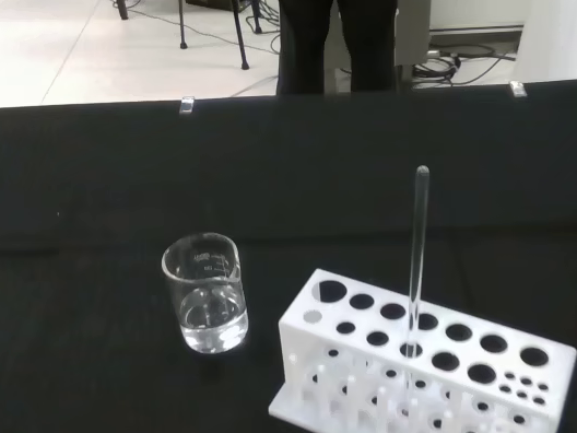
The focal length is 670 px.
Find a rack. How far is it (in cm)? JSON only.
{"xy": [402, 426], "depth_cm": 55.4}
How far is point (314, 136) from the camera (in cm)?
93.6
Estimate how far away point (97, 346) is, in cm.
65.2
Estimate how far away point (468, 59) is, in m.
2.79
